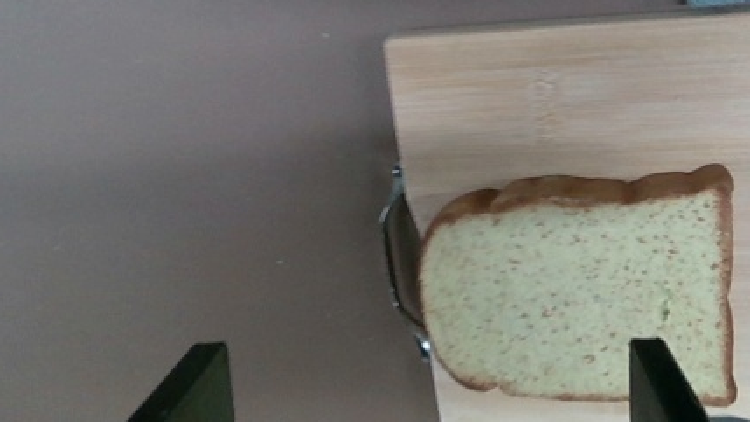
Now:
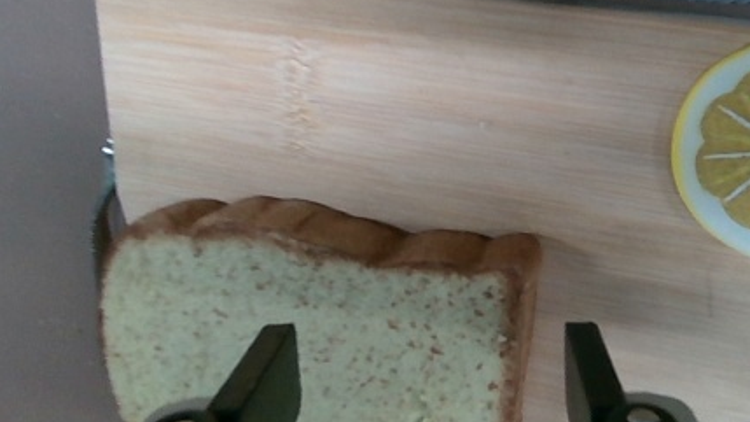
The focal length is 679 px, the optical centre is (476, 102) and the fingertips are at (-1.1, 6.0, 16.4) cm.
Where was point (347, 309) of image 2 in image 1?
[608, 237]
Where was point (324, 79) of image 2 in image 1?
[564, 90]
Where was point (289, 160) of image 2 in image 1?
[540, 149]
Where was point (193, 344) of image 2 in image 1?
[494, 288]
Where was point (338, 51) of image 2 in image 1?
[572, 70]
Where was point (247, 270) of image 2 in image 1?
[534, 227]
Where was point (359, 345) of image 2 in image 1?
[618, 260]
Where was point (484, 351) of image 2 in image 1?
[706, 243]
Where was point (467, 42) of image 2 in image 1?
[662, 48]
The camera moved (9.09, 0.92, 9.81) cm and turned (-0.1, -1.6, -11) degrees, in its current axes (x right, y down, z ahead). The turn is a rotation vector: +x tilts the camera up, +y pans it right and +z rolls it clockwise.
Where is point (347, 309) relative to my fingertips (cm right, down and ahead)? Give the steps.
Same point in image 1: (608, 237)
Lens distortion: small
Without the rotation = (608, 237) rotated by (0.1, 1.6, 11) degrees = (599, 261)
Shift in x = 599 - 347 = 252 px
Pixels from centre = 599 - 476 = 123 px
Depth = (focal length × move right - pixels from centre × move ahead) / shift = (679 × 9.09 - 123 × 9.81) / 252 = (6172.11 - 1206.63) / 252 = 4965.48 / 252 = 19.7 cm
Right of the camera = (x - centre x) × depth / focal length = (347 - 476) × 19.7 / 679 = -3.7 cm
Down from the camera = (y - centre y) × depth / focal length = (309 - 102) × 19.7 / 679 = 6.0 cm
Offset = (right, down, depth) - fingertips = (-3.7, 6.0, 19.7) - (-1.1, 6.0, 16.4) = (-2.6, 0.0, 3.3) cm
Between the fingers? no
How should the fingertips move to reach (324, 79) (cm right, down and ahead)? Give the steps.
Same point in image 1: (564, 90)
Lens distortion: small
Without the rotation = (564, 90) rotated by (0.1, 1.6, 11) degrees = (584, 108)
Shift in x = 584 - 324 = 260 px
Pixels from centre = 584 - 476 = 108 px
Depth = (focal length × move right - pixels from centre × move ahead) / shift = (679 × 9.09 - 108 × 9.81) / 260 = (6172.11 - 1059.48) / 260 = 5112.63 / 260 = 19.7 cm
Right of the camera = (x - centre x) × depth / focal length = (324 - 476) × 19.7 / 679 = -4.4 cm
Down from the camera = (y - centre y) × depth / focal length = (79 - 102) × 19.7 / 679 = -0.7 cm
Offset = (right, down, depth) - fingertips = (-4.4, -0.7, 19.7) - (-1.1, 6.0, 16.4) = (-3.3, -6.7, 3.3) cm
Between the fingers? no
